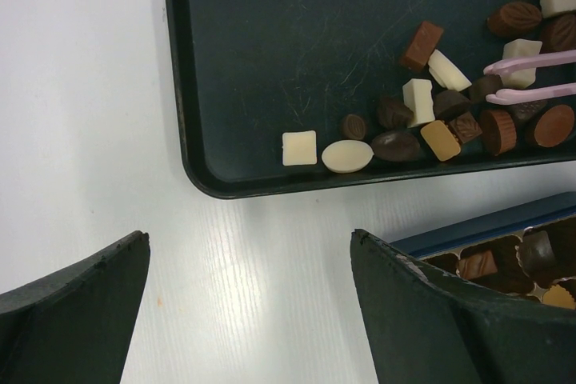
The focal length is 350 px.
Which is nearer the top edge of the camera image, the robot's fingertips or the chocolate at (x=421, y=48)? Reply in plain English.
The chocolate at (x=421, y=48) is closer to the top edge than the robot's fingertips.
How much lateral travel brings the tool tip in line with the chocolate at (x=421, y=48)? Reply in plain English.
13.8 cm right, approximately.
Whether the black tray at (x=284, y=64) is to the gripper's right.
yep
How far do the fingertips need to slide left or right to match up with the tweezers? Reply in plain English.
Should be 19.7 cm right.
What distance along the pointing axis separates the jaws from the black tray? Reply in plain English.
Looks like 19.9 cm.
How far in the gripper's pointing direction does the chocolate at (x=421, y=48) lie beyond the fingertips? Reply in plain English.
18.4 cm ahead.
